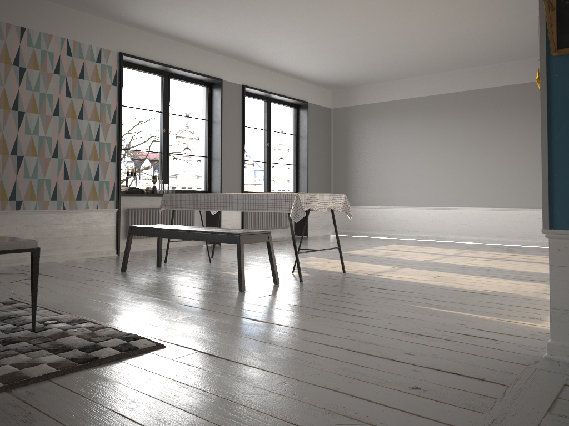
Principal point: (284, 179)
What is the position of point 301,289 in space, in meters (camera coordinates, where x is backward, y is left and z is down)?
(-3.98, -0.14, 0.89)

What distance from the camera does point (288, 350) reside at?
238 cm

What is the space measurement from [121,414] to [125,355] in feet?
2.02

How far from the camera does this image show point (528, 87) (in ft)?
26.0

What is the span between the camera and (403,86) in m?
9.28

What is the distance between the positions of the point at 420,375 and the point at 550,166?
1134 mm

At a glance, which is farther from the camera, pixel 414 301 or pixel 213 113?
pixel 213 113

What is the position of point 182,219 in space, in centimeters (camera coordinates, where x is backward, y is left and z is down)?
(-740, 153, 60)

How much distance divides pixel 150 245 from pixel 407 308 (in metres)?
4.62

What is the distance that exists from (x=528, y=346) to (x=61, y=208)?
16.6 feet

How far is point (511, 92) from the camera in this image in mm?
8067

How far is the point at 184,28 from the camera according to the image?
21.4 feet

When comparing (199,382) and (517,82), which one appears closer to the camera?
(199,382)

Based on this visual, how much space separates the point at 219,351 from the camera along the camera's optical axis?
2.33m

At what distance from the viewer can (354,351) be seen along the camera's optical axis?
2.36 meters

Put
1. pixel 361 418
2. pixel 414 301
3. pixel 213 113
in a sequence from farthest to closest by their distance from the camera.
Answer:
pixel 213 113, pixel 414 301, pixel 361 418

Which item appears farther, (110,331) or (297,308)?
(297,308)

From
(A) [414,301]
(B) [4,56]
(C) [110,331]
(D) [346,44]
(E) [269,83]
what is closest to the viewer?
(C) [110,331]

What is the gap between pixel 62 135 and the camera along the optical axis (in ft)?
18.9

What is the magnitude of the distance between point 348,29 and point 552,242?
4.86 meters

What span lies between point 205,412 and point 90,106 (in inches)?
203

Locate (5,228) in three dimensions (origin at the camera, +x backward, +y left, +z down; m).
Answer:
(-5.25, 2.98, 0.53)

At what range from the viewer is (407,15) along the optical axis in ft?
19.8
